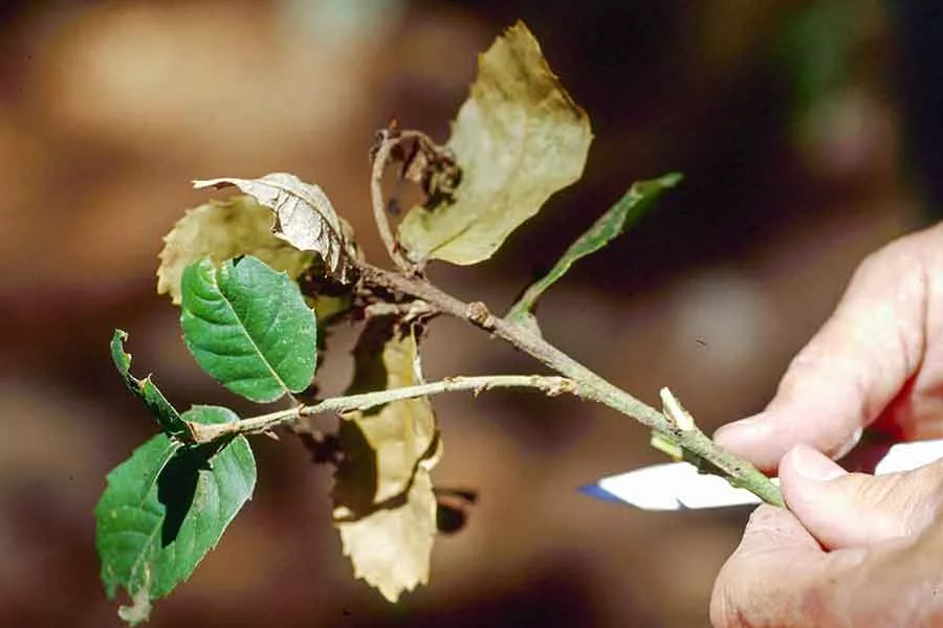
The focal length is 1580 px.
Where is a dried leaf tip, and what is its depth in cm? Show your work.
Position in the image: (300, 217)
Edge pixels: (205, 179), (354, 259)
Apparent size = sqrt((354 - 205)^2 + (259 - 179)^2) = 169 px
True size: about 2.9 cm
Distance from the camera = focal length * true size / apparent size = 1580 * 2.9 / 169 = 27.1 cm
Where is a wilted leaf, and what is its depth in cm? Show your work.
Position in the image: (388, 467)
Edge pixels: (386, 316), (388, 599)
Apparent size = sqrt((388 - 386)^2 + (599 - 316)^2) = 283 px
True size: about 5.5 cm
Distance from the camera = focal length * true size / apparent size = 1580 * 5.5 / 283 = 30.7 cm
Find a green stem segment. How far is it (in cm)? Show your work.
Position in the image: (578, 378)
Edge pixels: (362, 262), (783, 503)
Apparent size = sqrt((783 - 362)^2 + (503 - 262)^2) = 485 px
True size: about 9.0 cm
Distance from the camera = focal length * true size / apparent size = 1580 * 9.0 / 485 = 29.3 cm
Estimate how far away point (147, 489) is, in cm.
28.2
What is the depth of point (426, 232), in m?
0.306
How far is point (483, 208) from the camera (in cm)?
30.7
